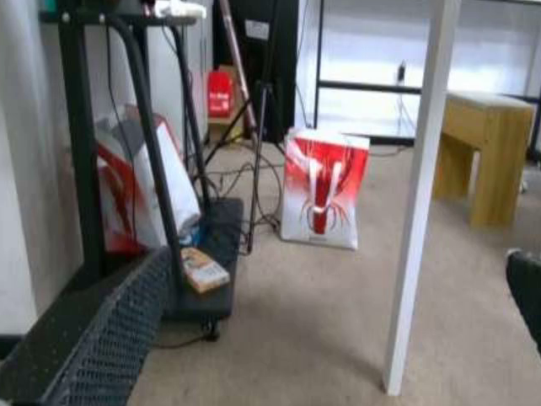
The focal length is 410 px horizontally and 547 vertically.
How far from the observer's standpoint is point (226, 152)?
2.43 meters

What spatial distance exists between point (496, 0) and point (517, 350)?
2064 millimetres

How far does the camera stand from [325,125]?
2.88 meters

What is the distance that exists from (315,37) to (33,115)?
6.903ft

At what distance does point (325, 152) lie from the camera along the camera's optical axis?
1418 mm

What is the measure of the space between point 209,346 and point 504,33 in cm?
276.4

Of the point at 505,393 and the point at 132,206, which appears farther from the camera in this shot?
the point at 132,206

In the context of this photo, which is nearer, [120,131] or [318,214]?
[120,131]

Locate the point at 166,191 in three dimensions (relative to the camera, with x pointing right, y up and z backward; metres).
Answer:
(-0.245, 0.018, -0.997)

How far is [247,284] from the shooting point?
49.23 inches

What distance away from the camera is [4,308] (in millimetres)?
919

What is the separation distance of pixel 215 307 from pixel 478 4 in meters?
2.61

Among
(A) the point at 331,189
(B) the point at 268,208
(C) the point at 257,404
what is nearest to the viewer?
(C) the point at 257,404

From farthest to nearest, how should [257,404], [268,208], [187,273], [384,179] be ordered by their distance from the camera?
[384,179], [268,208], [187,273], [257,404]

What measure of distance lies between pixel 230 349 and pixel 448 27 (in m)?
0.71

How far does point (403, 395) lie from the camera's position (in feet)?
2.82

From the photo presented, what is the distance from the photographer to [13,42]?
84.5 cm

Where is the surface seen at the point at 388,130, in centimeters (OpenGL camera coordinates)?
(85.8, 38.5, -289.5)

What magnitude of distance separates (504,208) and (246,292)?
1.25 meters

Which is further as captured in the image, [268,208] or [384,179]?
[384,179]

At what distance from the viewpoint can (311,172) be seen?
1.43 m

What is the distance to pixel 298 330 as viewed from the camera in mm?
1066

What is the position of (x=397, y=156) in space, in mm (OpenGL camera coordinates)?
(851, 230, -2669)
